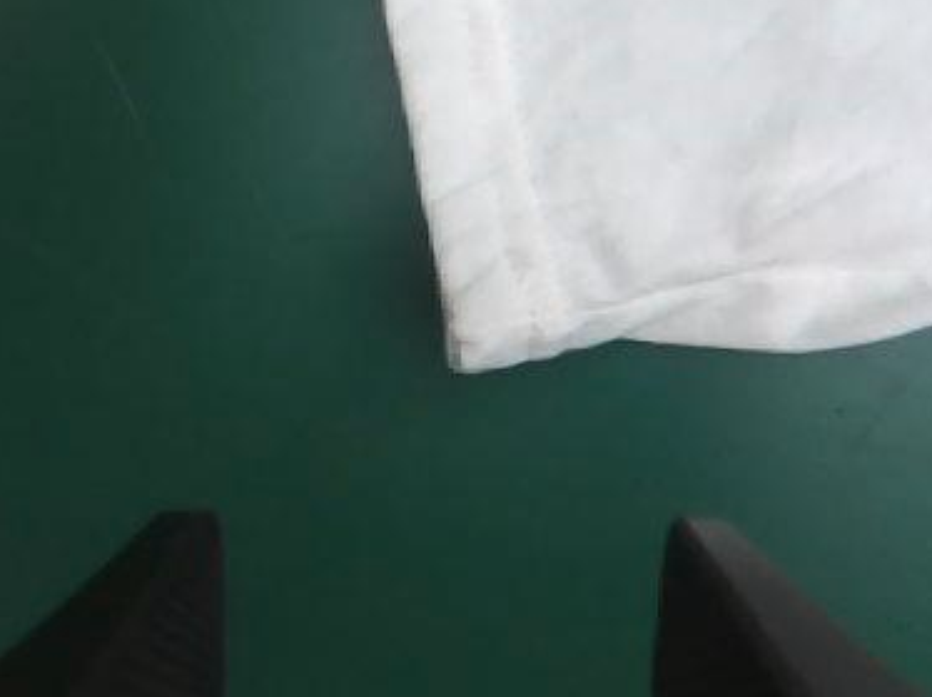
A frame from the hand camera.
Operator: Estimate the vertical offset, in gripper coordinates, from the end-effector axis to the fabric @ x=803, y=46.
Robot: Up by 1.6 in.
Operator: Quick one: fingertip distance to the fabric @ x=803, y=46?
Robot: Approximately 4.4 in.
